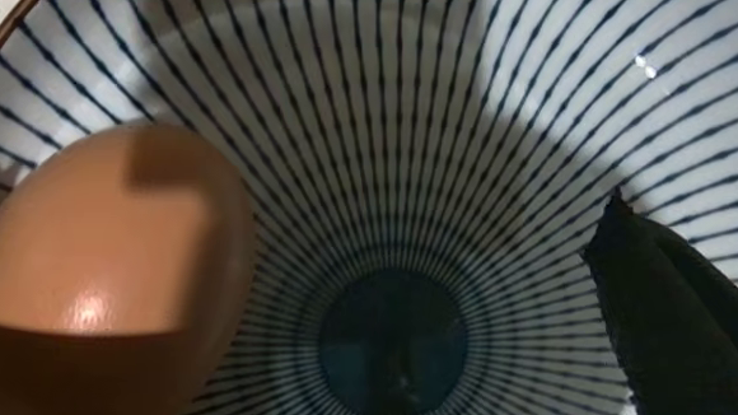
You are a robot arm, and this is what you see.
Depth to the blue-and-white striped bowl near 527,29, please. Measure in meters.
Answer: About 0.173 m.
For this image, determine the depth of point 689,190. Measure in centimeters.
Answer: The camera is 18.1 cm from point 689,190.
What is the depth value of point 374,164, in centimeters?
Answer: Looks like 17.2 cm.
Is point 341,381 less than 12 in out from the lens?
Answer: yes
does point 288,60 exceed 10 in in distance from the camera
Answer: no
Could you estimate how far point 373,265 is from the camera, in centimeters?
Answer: Roughly 17.4 cm from the viewpoint.
